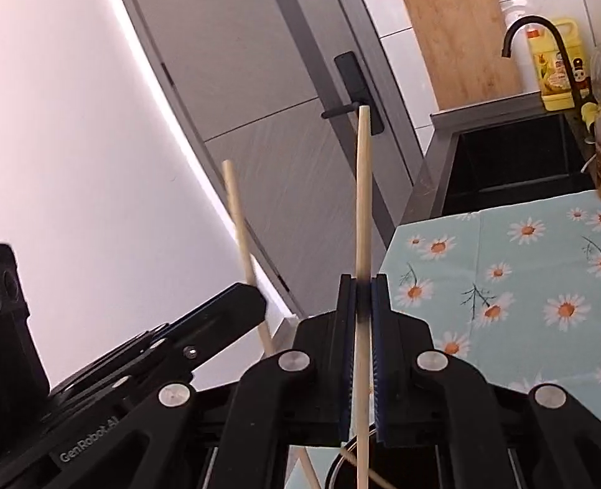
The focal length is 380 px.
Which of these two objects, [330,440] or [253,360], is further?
[253,360]

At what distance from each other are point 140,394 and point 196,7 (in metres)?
1.408

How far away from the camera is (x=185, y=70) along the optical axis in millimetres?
1344

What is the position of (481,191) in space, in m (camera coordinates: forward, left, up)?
(0.983, -0.506, 0.142)

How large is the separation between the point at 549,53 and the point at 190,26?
1208 mm

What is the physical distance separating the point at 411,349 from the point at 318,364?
0.074ft

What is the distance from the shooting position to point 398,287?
1.926ft

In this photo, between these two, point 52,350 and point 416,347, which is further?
point 52,350

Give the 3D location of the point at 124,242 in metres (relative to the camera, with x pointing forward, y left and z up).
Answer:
(1.359, 0.679, -0.011)

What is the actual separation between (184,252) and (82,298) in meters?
0.510

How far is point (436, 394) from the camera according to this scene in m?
0.073

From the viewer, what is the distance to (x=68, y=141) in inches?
45.85

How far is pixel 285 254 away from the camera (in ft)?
5.777

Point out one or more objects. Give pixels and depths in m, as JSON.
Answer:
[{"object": "daisy-print cloth", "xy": [539, 280], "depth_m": 0.446}, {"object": "black sink", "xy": [514, 161], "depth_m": 0.914}]

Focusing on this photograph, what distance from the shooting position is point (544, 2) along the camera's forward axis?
0.683 metres

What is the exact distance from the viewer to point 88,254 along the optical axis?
123.8 cm

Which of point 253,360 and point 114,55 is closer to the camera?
point 114,55

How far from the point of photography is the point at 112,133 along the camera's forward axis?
4.325 feet
